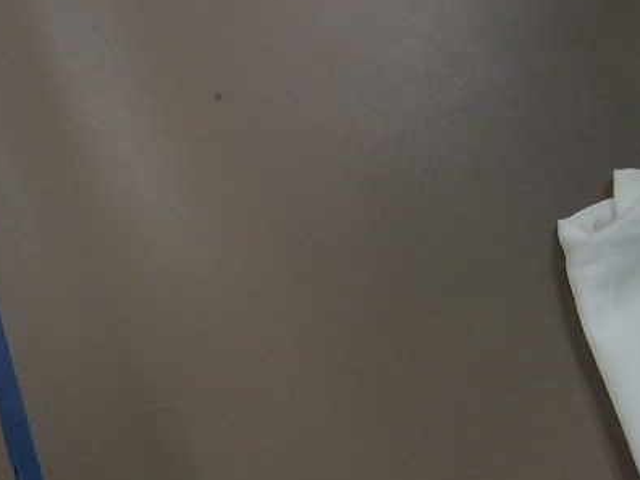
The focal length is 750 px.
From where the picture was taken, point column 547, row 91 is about 13.0 inches away.
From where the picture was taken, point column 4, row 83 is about 13.1 inches away.
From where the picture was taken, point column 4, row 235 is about 12.0 inches away.
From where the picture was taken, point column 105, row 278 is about 11.7 inches away.
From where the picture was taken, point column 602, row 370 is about 11.1 inches away.
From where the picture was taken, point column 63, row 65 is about 13.2 inches away.
